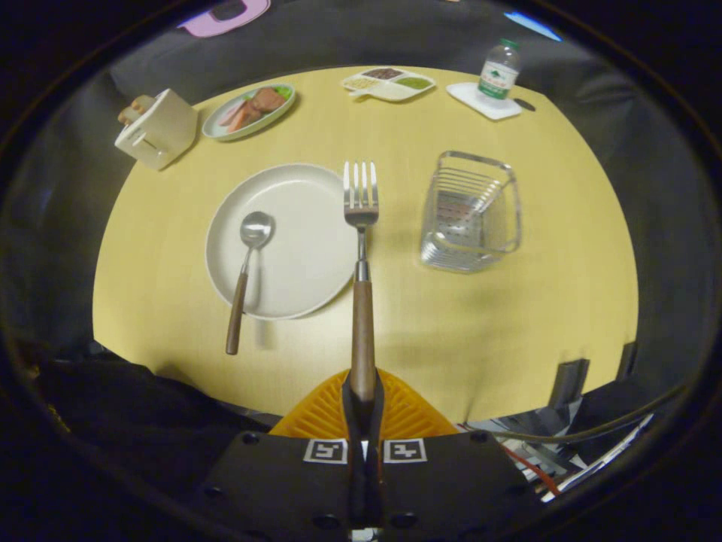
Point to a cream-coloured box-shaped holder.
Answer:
[156, 129]

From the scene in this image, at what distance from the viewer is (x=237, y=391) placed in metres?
0.260

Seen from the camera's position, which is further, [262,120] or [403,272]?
[262,120]

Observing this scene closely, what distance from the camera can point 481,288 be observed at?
0.268m

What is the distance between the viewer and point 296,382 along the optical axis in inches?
10.20

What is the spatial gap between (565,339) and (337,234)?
1.148ft

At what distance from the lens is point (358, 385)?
11.6 centimetres

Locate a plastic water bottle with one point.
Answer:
(499, 71)

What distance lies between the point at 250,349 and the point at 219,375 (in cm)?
7.2

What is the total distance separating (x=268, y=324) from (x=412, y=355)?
0.176 meters

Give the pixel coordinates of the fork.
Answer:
[361, 249]

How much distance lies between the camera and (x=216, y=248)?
0.298 meters

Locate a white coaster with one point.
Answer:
(473,97)

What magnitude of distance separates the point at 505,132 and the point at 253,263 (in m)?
0.489

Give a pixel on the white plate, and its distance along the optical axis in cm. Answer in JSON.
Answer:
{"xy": [301, 225], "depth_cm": 30.7}

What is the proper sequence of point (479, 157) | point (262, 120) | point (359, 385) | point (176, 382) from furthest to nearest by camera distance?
point (262, 120)
point (176, 382)
point (479, 157)
point (359, 385)

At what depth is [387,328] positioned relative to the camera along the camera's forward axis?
0.876ft

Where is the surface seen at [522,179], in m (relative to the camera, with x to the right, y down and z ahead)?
(0.248, -0.166, 0.298)

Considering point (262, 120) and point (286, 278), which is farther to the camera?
point (262, 120)

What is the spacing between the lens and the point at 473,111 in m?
0.337

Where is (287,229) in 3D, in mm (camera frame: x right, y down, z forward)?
(-96, -63, 309)

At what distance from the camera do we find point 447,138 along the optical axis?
1.066ft

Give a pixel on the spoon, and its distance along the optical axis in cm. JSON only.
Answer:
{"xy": [238, 312], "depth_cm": 23.7}
